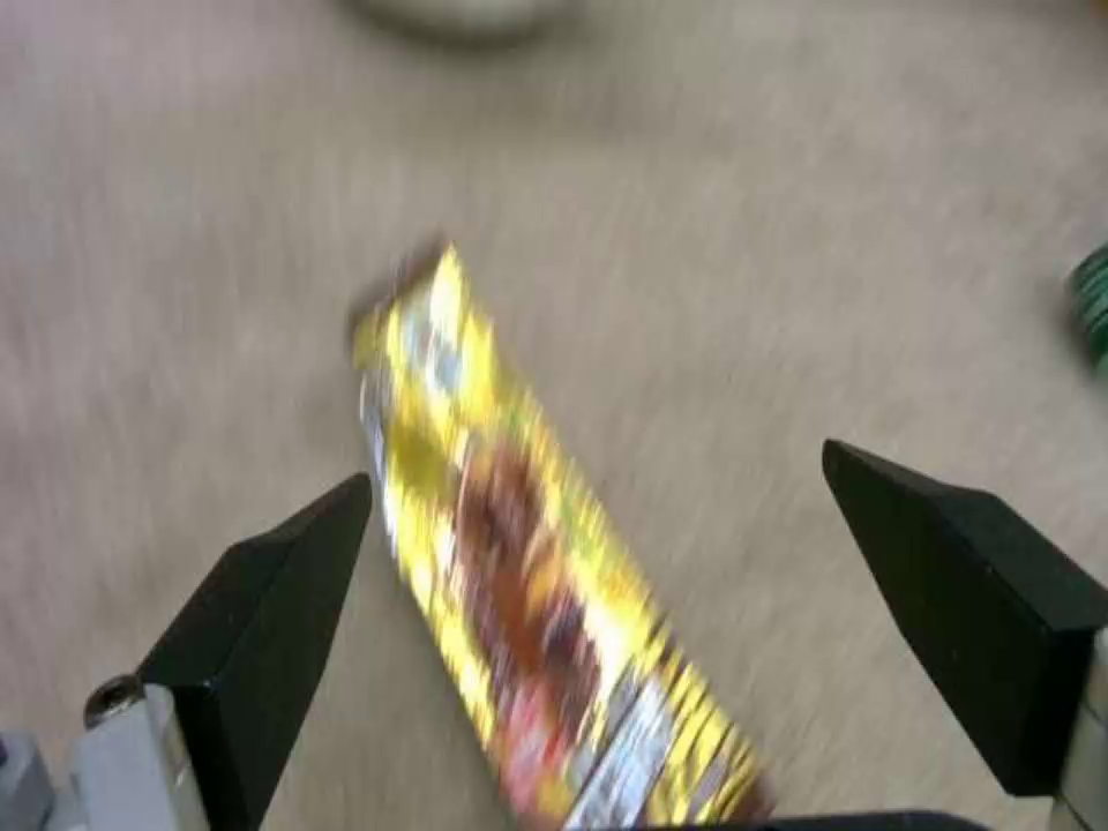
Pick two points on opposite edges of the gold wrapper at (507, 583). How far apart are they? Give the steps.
True size ≈ 7.4 cm
Edges: (432, 629), (608, 524)
Size in the image = √((608 − 432)² + (629 − 524)²) = 205 px
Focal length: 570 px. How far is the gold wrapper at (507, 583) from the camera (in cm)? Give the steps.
Depth = focal length × true size / size in the image = 570 × 7.4 / 205 = 20.6 cm
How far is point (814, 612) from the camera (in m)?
0.26
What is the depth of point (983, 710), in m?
0.08
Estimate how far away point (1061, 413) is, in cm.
38.2
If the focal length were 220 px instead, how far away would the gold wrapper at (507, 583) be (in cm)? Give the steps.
Depth = focal length × true size / size in the image = 220 × 7.4 / 205 = 7.9 cm
